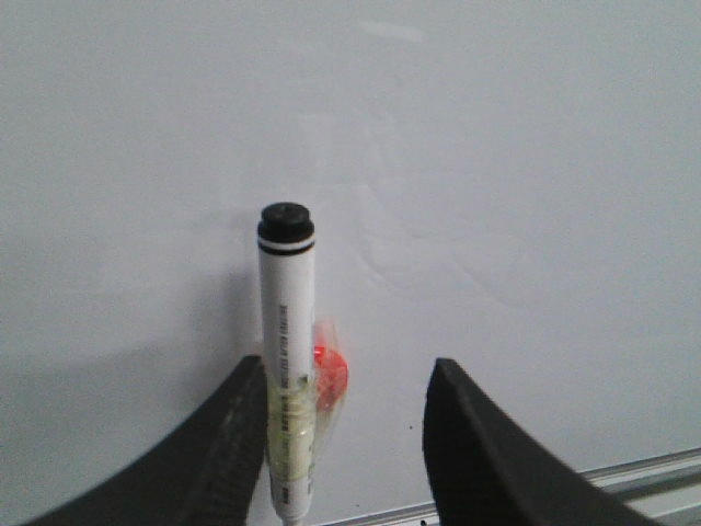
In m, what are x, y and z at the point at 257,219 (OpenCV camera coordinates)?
(-0.028, -0.006, 0.160)

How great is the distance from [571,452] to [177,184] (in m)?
0.242

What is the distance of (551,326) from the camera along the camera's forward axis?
225mm

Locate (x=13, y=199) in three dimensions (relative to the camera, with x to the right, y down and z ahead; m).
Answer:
(-0.084, -0.010, 0.136)

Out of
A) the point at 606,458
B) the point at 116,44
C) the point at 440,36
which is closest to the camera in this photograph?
the point at 116,44

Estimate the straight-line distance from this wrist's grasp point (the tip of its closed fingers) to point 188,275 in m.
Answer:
0.070

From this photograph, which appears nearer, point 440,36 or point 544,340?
point 440,36

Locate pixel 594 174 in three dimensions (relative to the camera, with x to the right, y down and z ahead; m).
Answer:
(0.086, -0.024, 0.193)

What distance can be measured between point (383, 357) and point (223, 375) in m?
0.059

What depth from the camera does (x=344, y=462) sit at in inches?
8.92

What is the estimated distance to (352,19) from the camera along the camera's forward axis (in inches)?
5.55

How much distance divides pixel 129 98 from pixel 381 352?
0.401 feet

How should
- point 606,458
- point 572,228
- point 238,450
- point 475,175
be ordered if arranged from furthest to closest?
point 606,458
point 572,228
point 475,175
point 238,450

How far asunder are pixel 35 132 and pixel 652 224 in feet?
0.699

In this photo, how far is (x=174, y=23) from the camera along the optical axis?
128mm

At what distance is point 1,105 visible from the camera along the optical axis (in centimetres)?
12.5

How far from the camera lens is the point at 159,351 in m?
0.171

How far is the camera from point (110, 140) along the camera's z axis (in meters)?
0.136

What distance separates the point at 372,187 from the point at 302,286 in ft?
0.131

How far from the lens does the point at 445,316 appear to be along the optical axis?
20.4cm

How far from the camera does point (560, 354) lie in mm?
237

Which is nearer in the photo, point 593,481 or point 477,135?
point 477,135

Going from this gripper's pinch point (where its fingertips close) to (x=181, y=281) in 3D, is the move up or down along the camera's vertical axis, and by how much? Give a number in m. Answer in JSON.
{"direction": "up", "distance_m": 0.021}

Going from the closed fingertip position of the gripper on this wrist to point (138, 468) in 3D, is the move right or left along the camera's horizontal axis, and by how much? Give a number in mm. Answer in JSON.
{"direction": "left", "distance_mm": 27}

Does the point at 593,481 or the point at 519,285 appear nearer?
the point at 519,285

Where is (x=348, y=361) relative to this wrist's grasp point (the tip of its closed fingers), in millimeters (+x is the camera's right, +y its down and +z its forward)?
(0, 11, 83)

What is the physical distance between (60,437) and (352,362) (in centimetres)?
9.8
